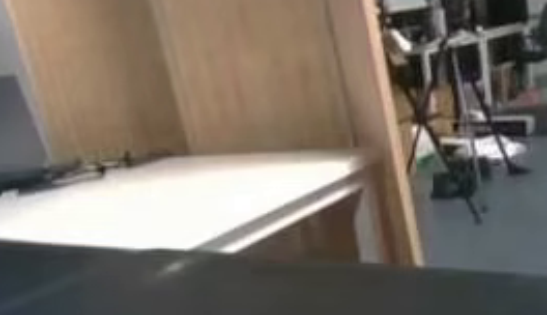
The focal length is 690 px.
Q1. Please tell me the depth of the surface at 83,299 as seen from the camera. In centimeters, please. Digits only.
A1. 79.2

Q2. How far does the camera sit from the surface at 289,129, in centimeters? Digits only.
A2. 179.8

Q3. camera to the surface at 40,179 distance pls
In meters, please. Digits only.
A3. 1.803

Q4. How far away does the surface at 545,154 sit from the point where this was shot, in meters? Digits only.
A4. 4.385

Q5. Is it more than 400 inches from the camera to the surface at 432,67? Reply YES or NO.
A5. NO

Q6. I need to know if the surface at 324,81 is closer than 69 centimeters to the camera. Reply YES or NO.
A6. NO

